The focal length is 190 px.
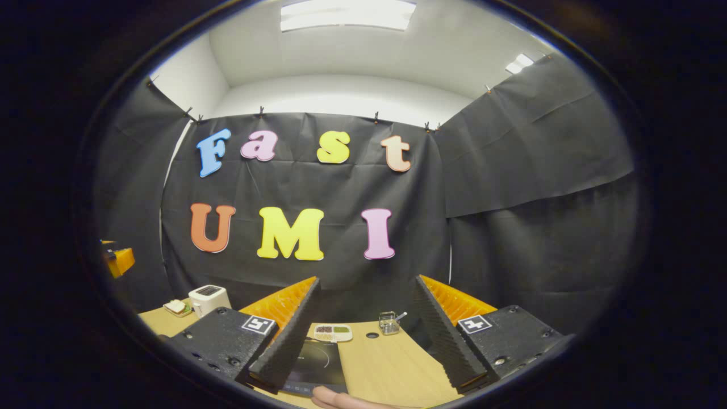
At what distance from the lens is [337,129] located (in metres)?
1.148

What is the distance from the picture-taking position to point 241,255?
815 mm

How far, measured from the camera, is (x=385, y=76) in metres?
1.983

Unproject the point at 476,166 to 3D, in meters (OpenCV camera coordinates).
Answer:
(0.587, -0.245, 0.829)

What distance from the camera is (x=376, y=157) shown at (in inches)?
44.44

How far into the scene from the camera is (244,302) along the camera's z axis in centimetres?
75.3

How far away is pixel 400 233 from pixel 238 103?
2.486 metres

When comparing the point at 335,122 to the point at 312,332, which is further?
the point at 335,122

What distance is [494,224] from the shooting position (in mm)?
683

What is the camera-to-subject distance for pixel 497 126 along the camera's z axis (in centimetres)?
65.0

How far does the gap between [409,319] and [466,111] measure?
4.953 ft

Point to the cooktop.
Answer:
(318, 360)

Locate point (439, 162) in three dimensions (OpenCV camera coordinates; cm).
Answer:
(50.6, -34.8, 116.2)

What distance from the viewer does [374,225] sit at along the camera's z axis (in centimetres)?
100.1

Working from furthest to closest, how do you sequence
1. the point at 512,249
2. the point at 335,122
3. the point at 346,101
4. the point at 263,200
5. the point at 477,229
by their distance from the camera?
the point at 346,101 → the point at 335,122 → the point at 263,200 → the point at 477,229 → the point at 512,249

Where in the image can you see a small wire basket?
(389,322)

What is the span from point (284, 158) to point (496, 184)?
1.157m

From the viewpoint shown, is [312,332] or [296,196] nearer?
[312,332]

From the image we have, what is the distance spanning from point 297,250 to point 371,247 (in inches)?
15.53
